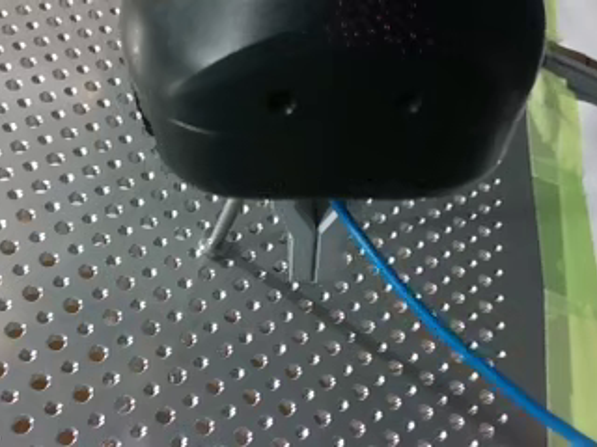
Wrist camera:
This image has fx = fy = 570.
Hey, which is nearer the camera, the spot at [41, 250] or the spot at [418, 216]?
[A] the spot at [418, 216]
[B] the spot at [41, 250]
[B]
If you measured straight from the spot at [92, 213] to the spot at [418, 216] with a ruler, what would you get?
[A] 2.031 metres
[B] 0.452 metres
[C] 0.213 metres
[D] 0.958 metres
[C]
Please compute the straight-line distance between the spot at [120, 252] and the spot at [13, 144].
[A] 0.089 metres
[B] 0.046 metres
[A]
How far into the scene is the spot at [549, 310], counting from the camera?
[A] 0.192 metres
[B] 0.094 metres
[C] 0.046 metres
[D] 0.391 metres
[D]
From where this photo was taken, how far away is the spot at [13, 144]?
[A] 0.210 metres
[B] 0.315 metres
[B]
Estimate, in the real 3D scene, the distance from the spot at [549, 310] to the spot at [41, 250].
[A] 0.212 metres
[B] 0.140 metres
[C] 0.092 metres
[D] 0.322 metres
[D]
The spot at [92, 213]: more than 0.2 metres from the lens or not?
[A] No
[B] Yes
[B]
